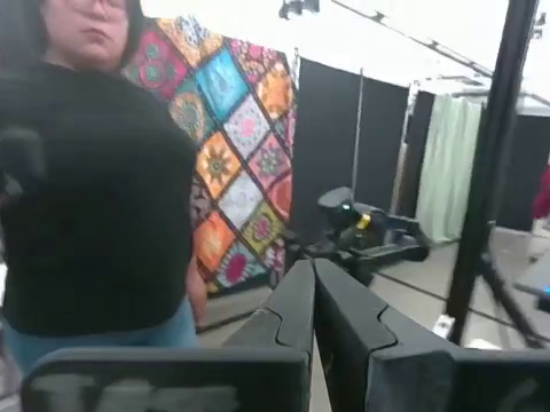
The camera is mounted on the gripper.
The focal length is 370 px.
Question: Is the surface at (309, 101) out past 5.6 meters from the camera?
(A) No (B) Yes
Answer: (A)

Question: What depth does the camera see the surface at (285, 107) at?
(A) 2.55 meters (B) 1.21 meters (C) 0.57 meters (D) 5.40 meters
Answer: (A)

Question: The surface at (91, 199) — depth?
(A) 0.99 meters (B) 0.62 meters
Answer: (B)

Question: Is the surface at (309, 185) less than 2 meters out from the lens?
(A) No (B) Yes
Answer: (A)

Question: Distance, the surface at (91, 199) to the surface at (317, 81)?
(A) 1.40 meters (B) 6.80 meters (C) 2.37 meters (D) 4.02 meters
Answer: (C)

